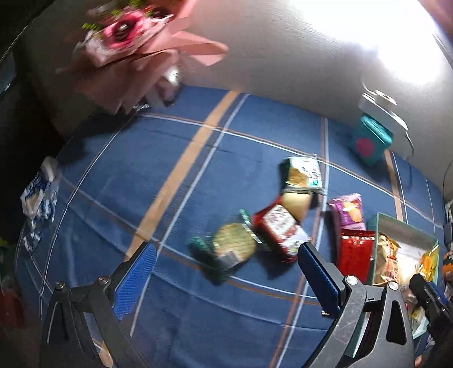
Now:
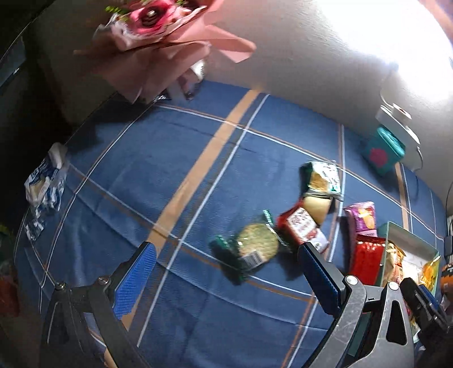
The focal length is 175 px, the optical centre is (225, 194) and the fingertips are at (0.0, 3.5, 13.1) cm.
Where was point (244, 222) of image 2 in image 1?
[221, 223]
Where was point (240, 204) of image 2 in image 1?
[218, 205]
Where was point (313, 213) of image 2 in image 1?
[292, 210]
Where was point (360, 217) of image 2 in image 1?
[345, 210]
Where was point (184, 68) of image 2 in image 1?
[156, 77]
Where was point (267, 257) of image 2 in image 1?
[244, 256]
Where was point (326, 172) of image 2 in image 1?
[305, 167]
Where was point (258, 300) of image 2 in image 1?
[239, 300]
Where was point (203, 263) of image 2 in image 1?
[182, 264]
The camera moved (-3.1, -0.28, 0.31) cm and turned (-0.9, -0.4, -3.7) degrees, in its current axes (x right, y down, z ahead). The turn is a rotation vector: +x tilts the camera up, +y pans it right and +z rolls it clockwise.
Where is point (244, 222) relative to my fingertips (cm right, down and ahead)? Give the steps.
Same point in image 1: (221, 223)
Lens distortion: small
Without the rotation = (221, 223) rotated by (0.9, 0.4, 3.7) degrees = (220, 220)
Disparity in x = 220 - 244 = -24 px
Pixels from centre = 220 - 225 = -5 px
Depth = (focal length * move right - pixels from centre * move ahead) / disparity = (175 * (-3.1) - (-5) * 0.31) / (-24) = (-542.5 - (-1.55)) / (-24) = -540.95 / (-24) = 22.5 cm
Right of the camera = (x - centre x) * depth / focal length = (244 - 225) * 22.5 / 175 = 2.4 cm
Down from the camera = (y - centre y) * depth / focal length = (222 - 194) * 22.5 / 175 = 3.6 cm
From the fingertips = (right, down, depth) - fingertips = (2.4, 3.6, 22.5) - (0.0, 3.5, 13.1) = (2.4, 0.1, 9.4) cm
Between the fingers? no
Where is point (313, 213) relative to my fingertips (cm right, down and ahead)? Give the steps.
Same point in image 1: (292, 210)
Lens distortion: too large to triangulate
Depth ≈ 21.0 cm
Right of the camera ≈ 11.7 cm
Down from the camera ≈ 2.6 cm
From the fingertips = (right, down, depth) - fingertips = (11.7, 2.6, 21.0) - (0.0, 3.5, 13.1) = (11.7, -0.9, 7.9) cm
Between the fingers? no
